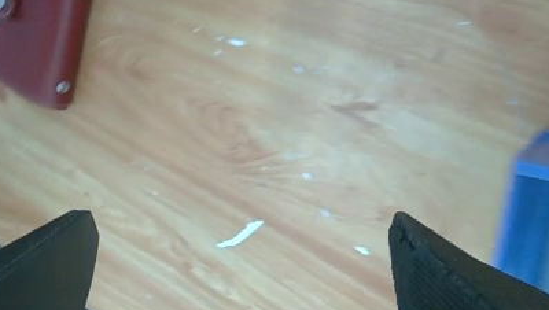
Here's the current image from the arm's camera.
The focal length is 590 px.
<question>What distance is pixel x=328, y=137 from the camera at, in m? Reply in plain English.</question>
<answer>0.298 m.</answer>
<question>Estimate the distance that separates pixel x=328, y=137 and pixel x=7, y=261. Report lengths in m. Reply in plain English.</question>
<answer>About 0.209 m apart.</answer>
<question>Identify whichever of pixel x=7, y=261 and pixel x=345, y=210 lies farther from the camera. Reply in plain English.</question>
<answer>It's pixel x=345, y=210.</answer>
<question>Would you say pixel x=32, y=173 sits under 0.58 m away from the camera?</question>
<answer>yes</answer>
